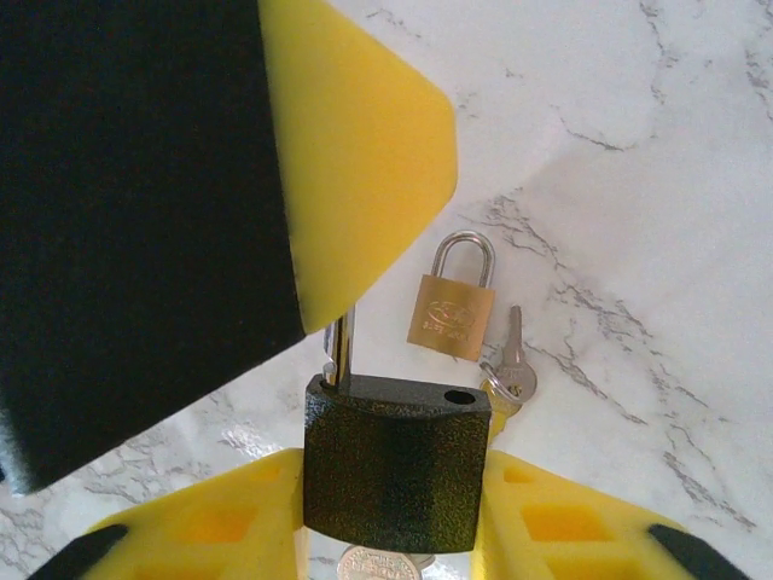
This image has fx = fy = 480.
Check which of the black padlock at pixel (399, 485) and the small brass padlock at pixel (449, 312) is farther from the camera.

the small brass padlock

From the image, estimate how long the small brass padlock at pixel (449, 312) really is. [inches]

1.6 inches

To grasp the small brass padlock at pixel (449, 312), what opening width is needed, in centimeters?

2.4 centimeters

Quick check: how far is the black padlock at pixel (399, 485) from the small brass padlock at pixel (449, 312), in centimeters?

8.2 centimeters

